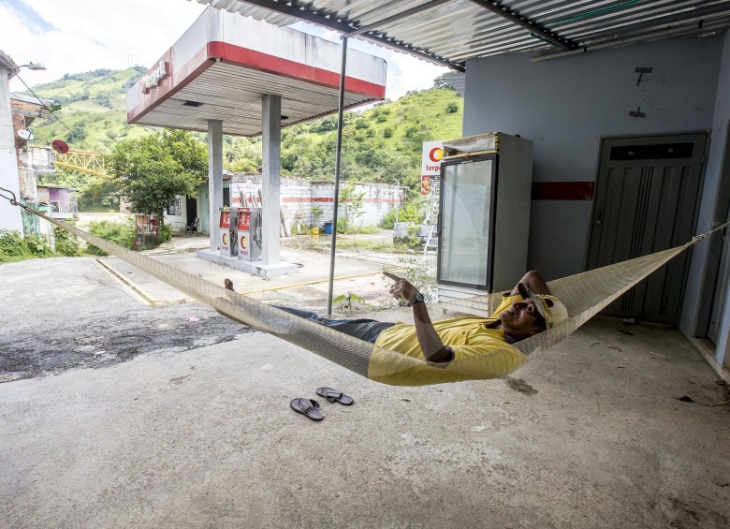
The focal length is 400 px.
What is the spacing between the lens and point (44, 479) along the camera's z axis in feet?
4.90

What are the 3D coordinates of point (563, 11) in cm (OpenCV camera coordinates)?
(139, -176, 279)

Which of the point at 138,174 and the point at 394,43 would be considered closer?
the point at 394,43

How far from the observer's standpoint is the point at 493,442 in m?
1.76

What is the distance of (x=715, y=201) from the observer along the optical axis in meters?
2.90

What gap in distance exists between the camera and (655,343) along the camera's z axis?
3.07 metres

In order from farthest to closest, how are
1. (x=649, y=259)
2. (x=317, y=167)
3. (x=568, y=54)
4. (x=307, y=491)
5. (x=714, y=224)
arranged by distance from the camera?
(x=317, y=167) > (x=568, y=54) > (x=714, y=224) > (x=649, y=259) > (x=307, y=491)

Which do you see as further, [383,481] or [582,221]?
[582,221]

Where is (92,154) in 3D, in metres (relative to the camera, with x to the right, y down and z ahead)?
(-13.41, -5.38, 19.66)

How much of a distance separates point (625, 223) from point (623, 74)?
49.8 inches

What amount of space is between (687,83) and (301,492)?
3.98m

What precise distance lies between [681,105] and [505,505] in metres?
3.47

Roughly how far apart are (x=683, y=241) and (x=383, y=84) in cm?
408

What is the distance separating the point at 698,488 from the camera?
1479 millimetres

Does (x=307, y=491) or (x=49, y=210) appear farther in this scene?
(x=49, y=210)

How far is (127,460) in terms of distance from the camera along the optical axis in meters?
1.60

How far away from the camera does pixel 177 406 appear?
2.02 meters

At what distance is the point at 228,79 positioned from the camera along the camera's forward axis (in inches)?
199

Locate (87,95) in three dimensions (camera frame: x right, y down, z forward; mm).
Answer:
(-45960, -28057, 66250)

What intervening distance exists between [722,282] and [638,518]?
7.48ft

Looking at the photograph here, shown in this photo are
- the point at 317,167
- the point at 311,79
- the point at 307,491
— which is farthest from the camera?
the point at 317,167

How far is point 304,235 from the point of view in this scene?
1291 cm

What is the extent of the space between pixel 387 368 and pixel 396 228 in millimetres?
9481
